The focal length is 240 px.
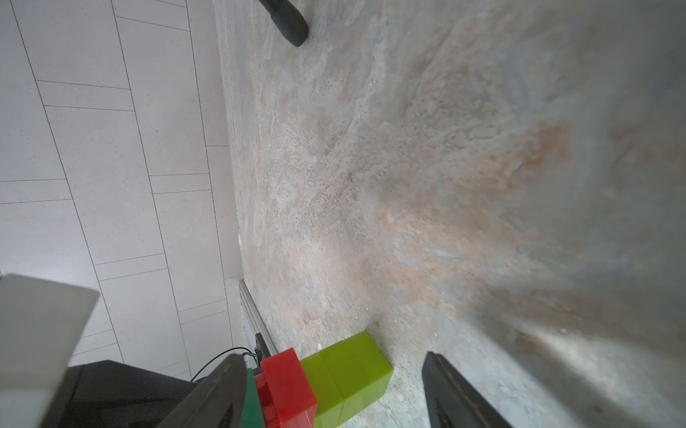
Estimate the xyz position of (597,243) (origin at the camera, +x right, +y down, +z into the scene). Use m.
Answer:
(0.075, 0.005, 0.068)

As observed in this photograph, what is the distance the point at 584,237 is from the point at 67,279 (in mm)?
809

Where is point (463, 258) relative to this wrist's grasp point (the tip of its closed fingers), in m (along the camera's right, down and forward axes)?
(0.056, -0.038, 0.009)

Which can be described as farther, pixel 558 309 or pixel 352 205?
pixel 352 205

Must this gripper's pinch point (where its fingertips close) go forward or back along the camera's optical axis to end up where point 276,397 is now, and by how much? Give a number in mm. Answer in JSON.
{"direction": "forward", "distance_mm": 25}

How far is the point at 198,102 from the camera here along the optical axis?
0.556m

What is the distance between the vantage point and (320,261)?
22.8 centimetres

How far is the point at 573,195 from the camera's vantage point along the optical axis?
7.1 centimetres

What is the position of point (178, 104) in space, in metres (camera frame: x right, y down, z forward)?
(-0.346, -0.255, 0.540)

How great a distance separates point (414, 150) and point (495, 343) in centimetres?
8.5

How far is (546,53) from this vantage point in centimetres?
7.1

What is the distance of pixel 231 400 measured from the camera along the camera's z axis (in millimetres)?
81

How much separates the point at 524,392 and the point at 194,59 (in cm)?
70.8

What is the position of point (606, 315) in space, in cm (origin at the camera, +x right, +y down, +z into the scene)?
(7.9, 2.4, 6.9)

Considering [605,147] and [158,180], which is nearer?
[605,147]

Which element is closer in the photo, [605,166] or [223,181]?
[605,166]

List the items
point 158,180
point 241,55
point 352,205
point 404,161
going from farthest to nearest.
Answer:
1. point 158,180
2. point 241,55
3. point 352,205
4. point 404,161

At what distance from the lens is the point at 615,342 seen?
2.67 inches

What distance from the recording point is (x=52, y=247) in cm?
50.3

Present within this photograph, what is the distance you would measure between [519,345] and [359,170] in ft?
0.373

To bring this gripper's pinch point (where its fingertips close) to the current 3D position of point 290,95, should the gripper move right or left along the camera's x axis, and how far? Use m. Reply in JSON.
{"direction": "left", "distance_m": 0.041}

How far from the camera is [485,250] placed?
0.312 ft

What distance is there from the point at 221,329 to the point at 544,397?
81.6 centimetres

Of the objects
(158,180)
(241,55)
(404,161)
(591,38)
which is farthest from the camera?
(158,180)

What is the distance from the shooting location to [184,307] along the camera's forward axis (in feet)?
2.200

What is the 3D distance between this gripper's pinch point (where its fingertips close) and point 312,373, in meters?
0.060

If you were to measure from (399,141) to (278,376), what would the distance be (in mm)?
132
